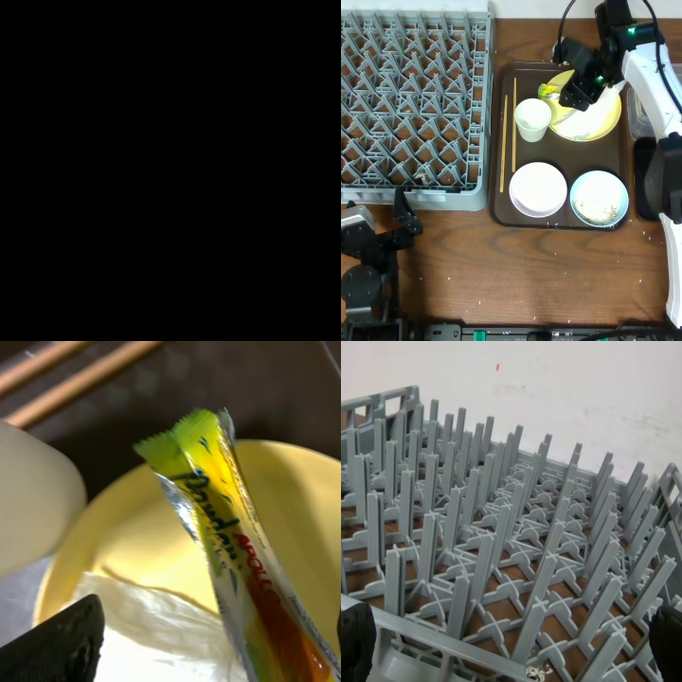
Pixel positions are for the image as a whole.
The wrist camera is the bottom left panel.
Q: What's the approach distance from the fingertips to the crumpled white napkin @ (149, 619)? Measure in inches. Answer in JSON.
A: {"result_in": 1.7}
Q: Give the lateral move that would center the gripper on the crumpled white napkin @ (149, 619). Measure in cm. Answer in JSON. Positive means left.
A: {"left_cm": 3.3}
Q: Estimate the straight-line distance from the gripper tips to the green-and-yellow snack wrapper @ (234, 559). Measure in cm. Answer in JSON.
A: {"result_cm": 2.6}
